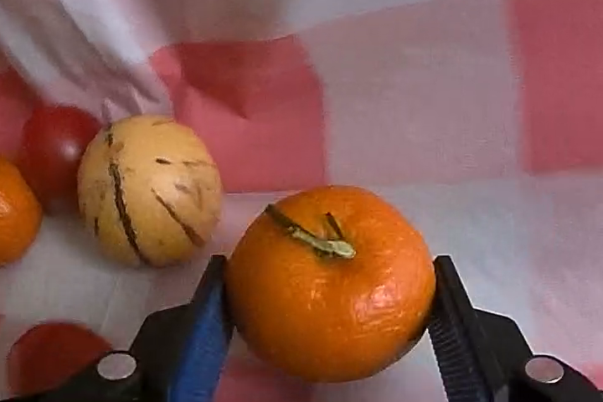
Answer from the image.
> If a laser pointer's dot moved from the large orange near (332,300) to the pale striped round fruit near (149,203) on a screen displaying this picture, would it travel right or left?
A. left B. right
A
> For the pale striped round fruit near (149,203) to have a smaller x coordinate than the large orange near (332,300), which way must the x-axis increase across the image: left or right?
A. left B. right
B
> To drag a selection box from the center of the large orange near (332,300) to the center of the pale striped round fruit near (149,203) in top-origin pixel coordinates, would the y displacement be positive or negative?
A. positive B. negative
B
